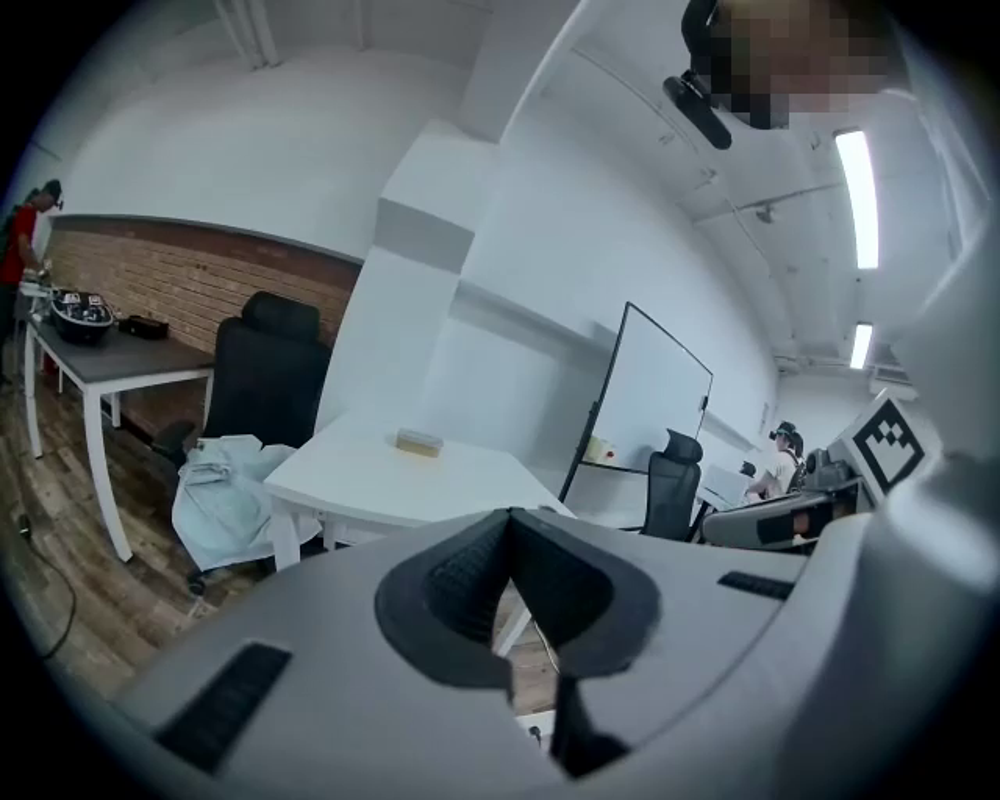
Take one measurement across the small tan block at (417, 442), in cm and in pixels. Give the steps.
True size ~ 15.7 cm
Edge pixels: (394, 437), (439, 448)
Size in pixels = sqrt((439 - 394)**2 + (448 - 437)**2) = 46 px
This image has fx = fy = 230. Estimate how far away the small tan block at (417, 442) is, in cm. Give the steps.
Depth = focal length * true size / size in pixels = 230 * 15.7 / 46 = 78.5 cm
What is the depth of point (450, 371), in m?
1.179
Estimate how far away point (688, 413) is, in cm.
147.6
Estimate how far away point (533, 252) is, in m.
1.085
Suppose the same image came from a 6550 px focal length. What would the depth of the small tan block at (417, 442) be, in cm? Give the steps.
Depth = focal length * true size / size in pixels = 6550 * 15.7 / 46 = 2235.5 cm
